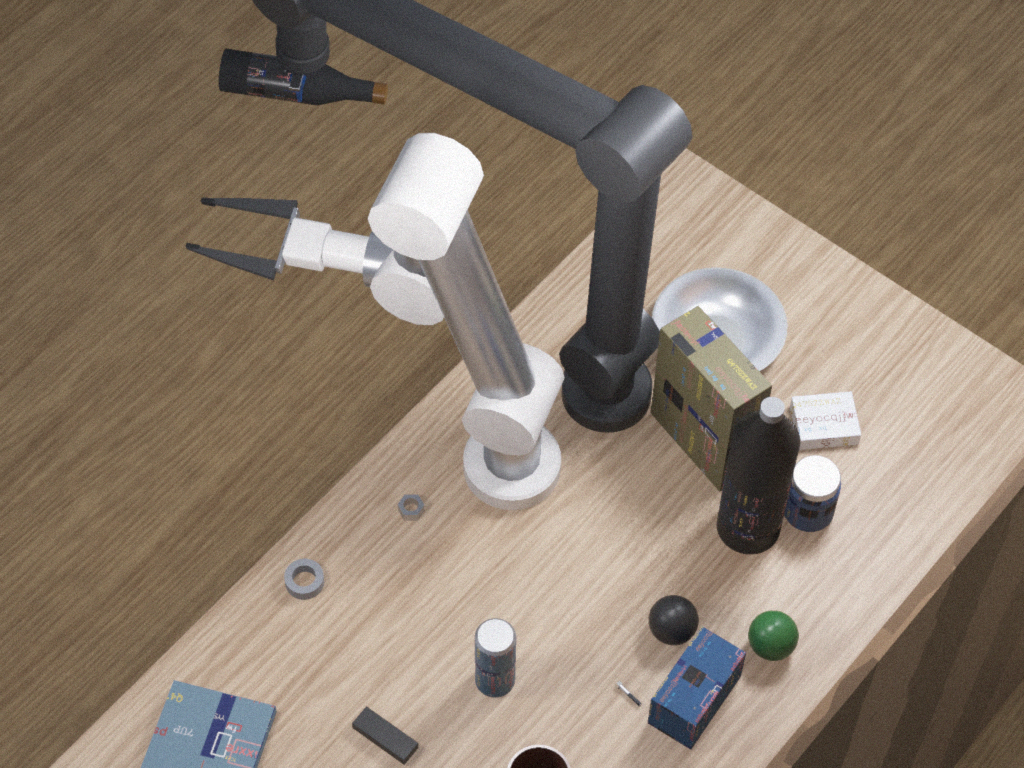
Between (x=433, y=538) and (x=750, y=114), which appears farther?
(x=750, y=114)

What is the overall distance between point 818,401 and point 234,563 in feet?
3.762

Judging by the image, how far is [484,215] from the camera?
13.959 ft

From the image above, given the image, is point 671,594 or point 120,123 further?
point 120,123

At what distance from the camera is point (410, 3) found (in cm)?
288.5

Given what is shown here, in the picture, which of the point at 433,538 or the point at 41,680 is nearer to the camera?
the point at 433,538

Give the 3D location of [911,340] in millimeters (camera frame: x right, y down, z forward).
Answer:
(577, -63, 3295)

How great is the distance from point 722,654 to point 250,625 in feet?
2.063

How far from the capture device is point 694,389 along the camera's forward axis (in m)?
3.049

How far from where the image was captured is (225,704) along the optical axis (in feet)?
9.711

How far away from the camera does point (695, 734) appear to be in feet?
9.576

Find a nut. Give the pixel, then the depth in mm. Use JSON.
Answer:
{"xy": [411, 514], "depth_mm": 3114}

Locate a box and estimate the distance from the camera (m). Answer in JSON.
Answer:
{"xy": [696, 687], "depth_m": 2.916}

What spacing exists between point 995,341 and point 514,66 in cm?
161.2

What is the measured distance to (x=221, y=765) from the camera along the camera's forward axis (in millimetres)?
2915

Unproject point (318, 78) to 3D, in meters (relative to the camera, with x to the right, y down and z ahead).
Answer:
(-0.268, -0.422, 3.153)

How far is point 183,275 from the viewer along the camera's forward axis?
4175mm

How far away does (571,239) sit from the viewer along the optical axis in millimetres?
4227

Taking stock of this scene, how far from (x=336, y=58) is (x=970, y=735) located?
181.4 cm
